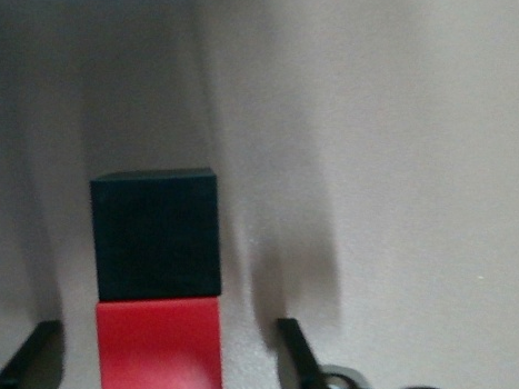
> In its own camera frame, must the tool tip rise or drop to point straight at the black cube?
Up
